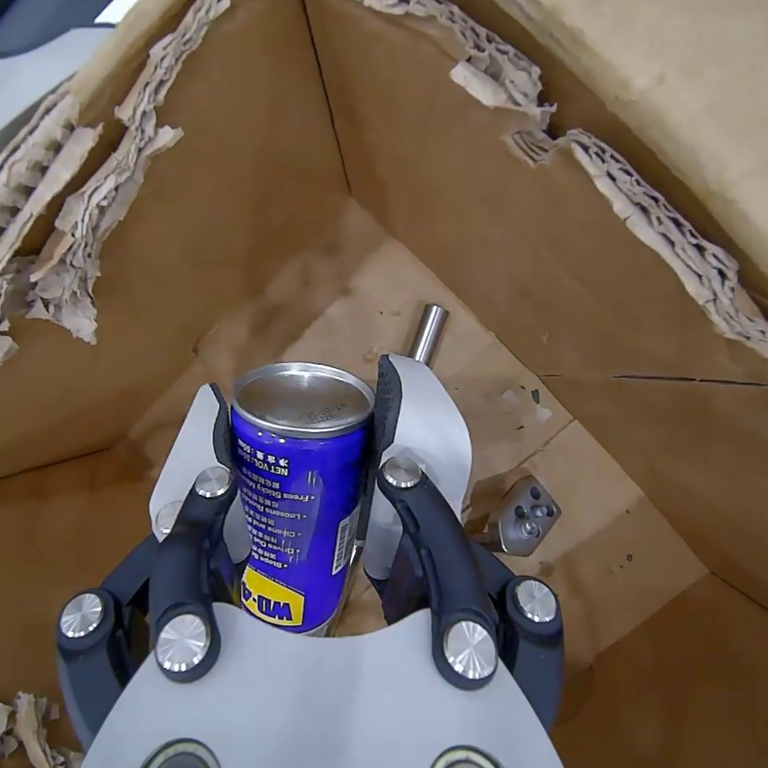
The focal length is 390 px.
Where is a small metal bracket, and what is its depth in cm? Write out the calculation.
Pixel: (524, 520)
Opposite edges: (501, 505), (544, 537)
Size in pixels = sqrt((544 - 501)^2 + (537 - 505)^2) = 54 px
True size: about 2.8 cm
Depth = focal length * true size / size in pixels = 390 * 2.8 / 54 = 20.2 cm
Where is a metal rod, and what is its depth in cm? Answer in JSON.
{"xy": [430, 331], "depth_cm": 21.1}
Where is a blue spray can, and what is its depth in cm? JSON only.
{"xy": [298, 482], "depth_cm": 10.5}
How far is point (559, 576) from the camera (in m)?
0.220
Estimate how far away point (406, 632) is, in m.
0.060
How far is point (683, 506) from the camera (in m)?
0.177
